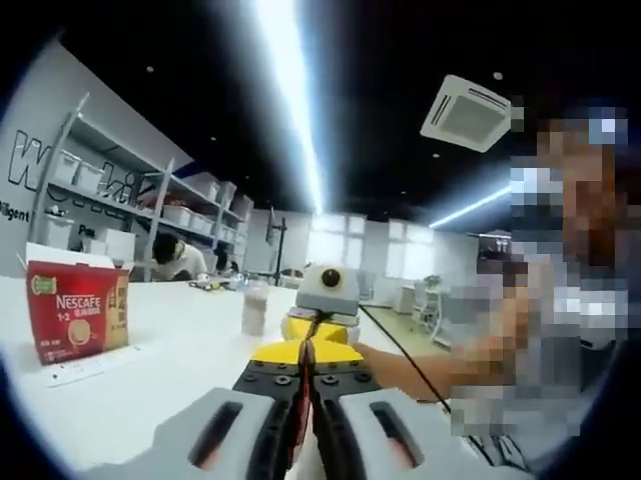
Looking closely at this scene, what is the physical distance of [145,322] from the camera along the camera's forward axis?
413 millimetres

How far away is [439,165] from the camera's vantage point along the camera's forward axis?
253.0cm

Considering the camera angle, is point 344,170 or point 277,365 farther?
point 344,170

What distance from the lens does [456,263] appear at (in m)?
4.859

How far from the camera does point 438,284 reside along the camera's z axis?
4.051 m

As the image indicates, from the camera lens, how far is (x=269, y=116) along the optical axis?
2168 millimetres

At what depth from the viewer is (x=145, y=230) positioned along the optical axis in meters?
2.222

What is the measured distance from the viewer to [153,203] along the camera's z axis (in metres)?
2.254

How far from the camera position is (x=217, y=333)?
516 mm

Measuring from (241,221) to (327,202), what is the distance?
6.498ft

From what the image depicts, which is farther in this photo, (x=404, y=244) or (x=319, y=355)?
(x=404, y=244)

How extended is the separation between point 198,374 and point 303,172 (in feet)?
11.838

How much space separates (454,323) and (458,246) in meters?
4.605

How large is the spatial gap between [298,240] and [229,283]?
4.017 m

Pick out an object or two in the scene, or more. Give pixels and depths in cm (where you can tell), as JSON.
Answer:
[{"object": "person", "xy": [176, 258]}, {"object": "white table", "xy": [170, 370], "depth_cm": 26.1}, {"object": "white slip", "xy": [80, 370]}, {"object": "red Nescafe box", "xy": [78, 312]}, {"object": "pale cup", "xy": [254, 308], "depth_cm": 59.2}, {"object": "thin red coffee pouch", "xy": [298, 440]}]

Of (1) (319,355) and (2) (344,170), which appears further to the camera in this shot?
(2) (344,170)

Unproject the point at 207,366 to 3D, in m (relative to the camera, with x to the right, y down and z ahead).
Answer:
(-0.208, 0.247, 0.325)

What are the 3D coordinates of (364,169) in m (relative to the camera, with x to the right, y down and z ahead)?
(0.802, -1.135, 3.134)
